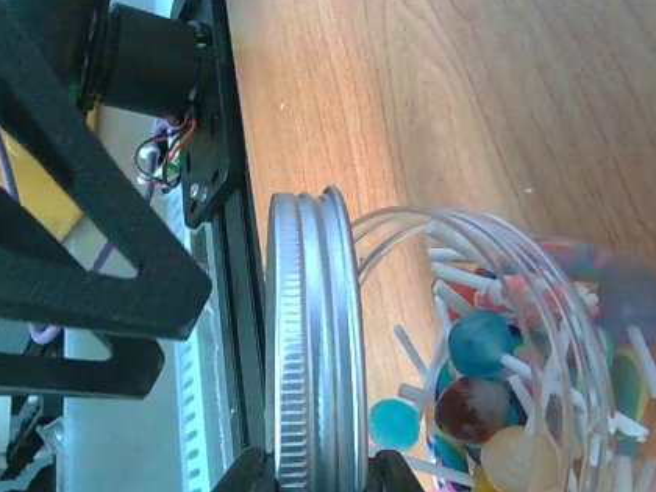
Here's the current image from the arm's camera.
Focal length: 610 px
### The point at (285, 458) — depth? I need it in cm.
8.1 centimetres or so.

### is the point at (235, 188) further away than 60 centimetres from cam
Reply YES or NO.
NO.

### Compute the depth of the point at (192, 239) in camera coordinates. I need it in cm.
Approximately 39.8 centimetres.

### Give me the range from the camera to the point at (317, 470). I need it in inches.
The camera is 3.2 inches from the point at (317, 470).

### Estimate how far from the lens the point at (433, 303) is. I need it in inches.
Maybe 8.0 inches.

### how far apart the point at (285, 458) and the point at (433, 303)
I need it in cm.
The distance is about 12.9 centimetres.

